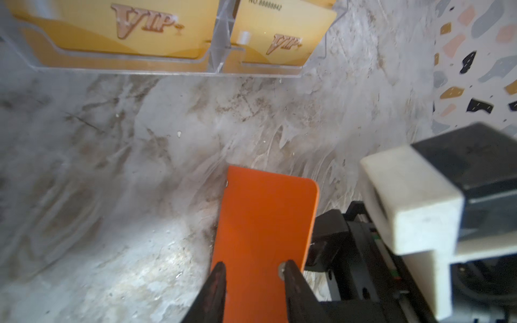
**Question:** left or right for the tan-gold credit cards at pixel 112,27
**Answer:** Left

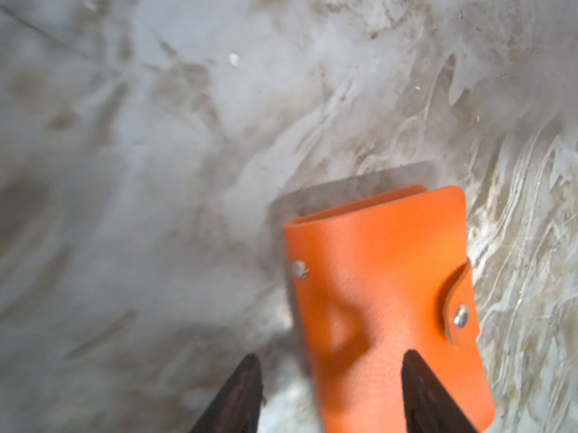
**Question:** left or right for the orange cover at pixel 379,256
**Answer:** Right

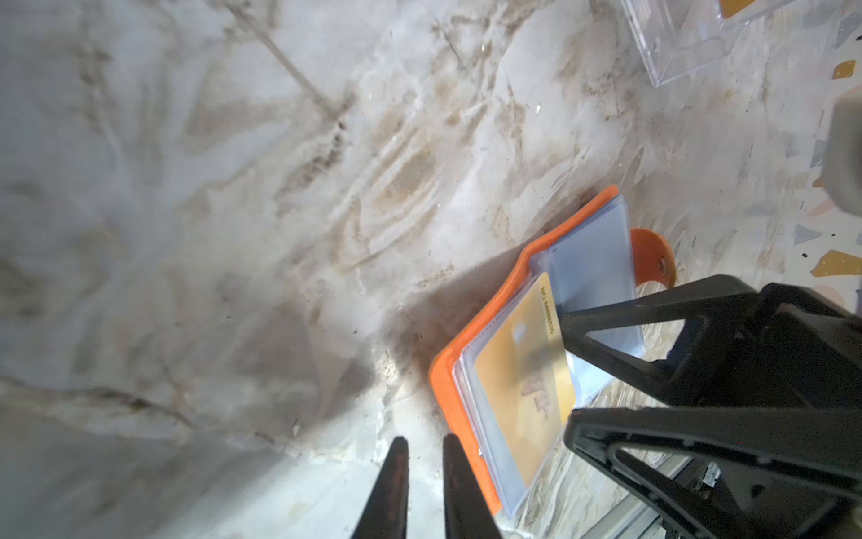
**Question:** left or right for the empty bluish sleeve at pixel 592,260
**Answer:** Right

